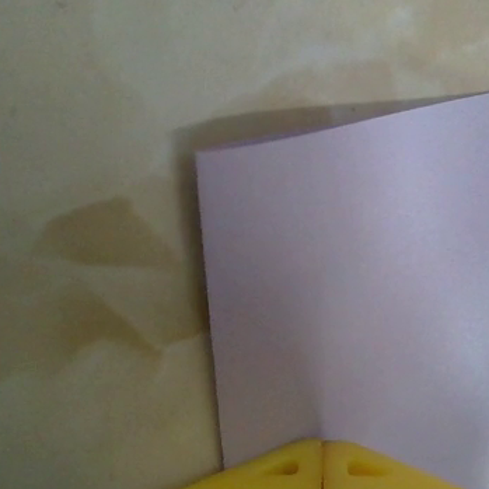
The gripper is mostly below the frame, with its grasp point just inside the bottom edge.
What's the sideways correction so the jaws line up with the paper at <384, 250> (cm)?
1.0 cm to the right.
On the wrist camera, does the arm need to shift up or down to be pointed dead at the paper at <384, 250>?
Up.
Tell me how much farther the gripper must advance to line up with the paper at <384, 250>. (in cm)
1.3 cm.
